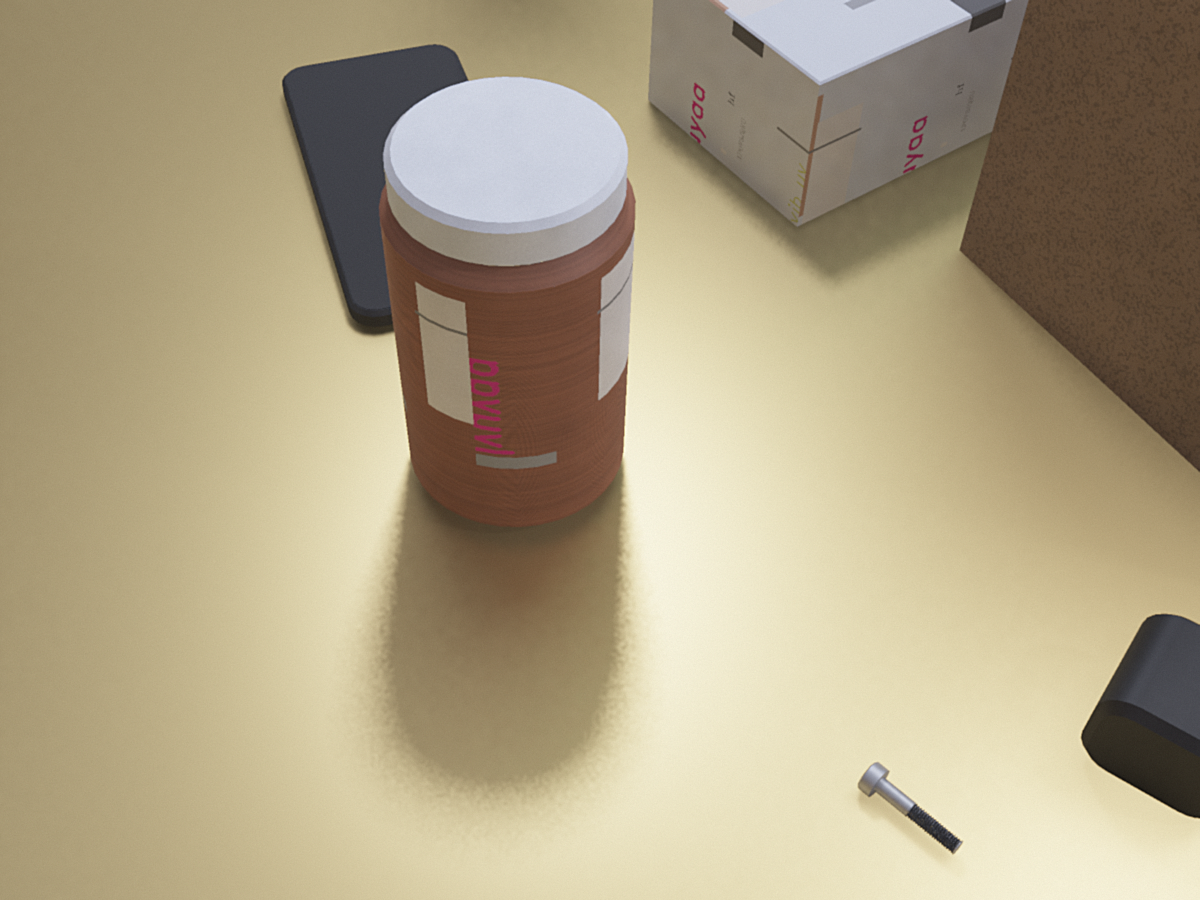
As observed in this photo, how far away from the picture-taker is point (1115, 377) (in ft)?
1.667

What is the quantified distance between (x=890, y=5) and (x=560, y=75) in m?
0.150

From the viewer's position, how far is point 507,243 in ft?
1.227

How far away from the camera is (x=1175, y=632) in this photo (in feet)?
1.337

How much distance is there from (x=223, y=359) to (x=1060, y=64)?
301mm

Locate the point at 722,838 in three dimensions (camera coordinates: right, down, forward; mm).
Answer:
(34, 107, 401)

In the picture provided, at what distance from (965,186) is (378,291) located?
23.9 cm

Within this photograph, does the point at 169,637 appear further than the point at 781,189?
No

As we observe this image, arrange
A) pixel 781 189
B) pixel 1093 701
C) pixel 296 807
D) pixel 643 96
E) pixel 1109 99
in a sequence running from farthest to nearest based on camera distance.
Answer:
pixel 643 96, pixel 781 189, pixel 1109 99, pixel 1093 701, pixel 296 807

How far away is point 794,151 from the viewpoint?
0.544 metres

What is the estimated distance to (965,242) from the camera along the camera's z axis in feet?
1.816

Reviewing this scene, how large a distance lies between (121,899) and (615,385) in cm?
19.9

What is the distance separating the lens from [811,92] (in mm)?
520

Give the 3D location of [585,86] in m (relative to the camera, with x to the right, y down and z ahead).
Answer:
(-0.006, -0.155, 0.621)

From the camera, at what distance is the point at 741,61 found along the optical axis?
0.547 metres

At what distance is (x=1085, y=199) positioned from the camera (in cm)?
48.7

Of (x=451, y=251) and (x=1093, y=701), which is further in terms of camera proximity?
(x=1093, y=701)

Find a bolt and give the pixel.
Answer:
(906, 805)
